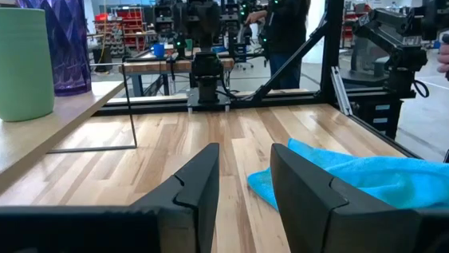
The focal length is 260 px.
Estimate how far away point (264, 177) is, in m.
0.407
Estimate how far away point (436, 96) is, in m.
3.514
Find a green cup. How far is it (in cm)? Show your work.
Location: (13, 61)
Edge pixels: (5, 8), (15, 121)
Size in pixels = √((15 - 5)² + (121 - 8)²) = 113 px
True size ≈ 12.6 cm
Distance = focal length · true size / size in pixels = 260 · 12.6 / 113 = 29.0 cm
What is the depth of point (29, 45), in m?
0.288
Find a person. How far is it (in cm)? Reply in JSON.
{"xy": [288, 5], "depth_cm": 173.3}
